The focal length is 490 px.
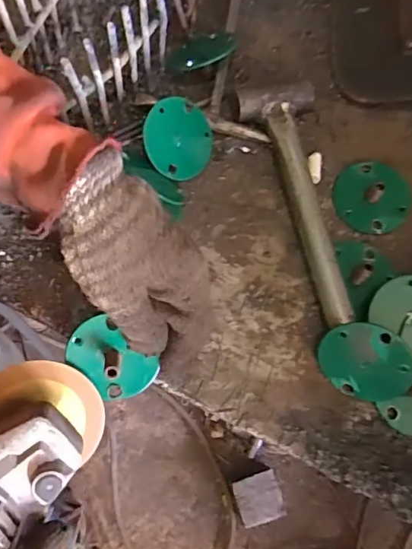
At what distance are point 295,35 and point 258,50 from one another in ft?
0.144

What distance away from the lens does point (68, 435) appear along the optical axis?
321mm

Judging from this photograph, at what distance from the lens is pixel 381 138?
467 millimetres

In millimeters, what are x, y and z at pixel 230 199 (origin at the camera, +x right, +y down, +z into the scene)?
(22, -66, 437)

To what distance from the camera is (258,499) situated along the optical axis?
1052 millimetres

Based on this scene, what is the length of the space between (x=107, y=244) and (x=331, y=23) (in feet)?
1.147

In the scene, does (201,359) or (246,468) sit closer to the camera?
(201,359)

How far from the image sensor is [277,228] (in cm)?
43.4

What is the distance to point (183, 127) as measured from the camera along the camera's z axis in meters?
0.426

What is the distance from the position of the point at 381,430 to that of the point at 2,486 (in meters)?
0.271

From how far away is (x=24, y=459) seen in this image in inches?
11.84

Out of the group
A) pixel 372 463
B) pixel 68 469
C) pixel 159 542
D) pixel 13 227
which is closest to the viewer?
pixel 68 469

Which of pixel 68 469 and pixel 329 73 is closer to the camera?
pixel 68 469

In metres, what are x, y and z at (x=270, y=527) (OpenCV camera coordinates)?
(0.146, 0.568, 1.121)

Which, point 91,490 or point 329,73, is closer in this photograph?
point 329,73

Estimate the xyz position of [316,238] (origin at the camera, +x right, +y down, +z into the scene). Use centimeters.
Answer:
(9.1, -3.0, 40.6)

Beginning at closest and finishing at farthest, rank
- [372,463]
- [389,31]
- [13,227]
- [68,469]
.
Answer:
[68,469]
[372,463]
[13,227]
[389,31]

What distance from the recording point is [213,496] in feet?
3.701

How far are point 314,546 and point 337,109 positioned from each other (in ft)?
3.266

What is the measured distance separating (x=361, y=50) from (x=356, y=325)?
0.904ft

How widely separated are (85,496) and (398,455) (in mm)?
920

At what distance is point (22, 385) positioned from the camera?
34.9 centimetres

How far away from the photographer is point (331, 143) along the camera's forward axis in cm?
46.0
